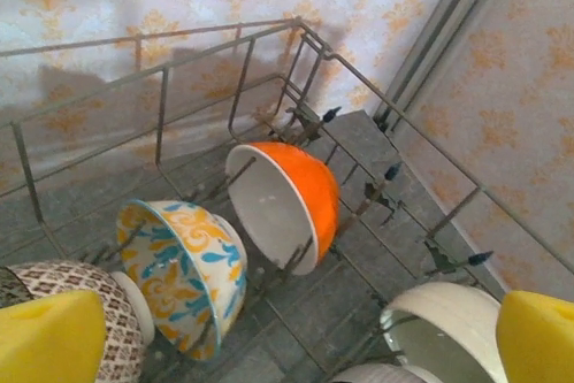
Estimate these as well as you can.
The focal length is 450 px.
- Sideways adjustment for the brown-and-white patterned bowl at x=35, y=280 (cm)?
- 13.6 centimetres to the left
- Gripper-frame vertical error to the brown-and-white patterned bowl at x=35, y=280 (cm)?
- 9.0 centimetres down
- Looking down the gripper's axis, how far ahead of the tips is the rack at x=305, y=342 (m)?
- 0.214 metres
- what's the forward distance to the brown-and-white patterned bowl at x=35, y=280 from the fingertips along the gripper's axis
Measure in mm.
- 106 millimetres
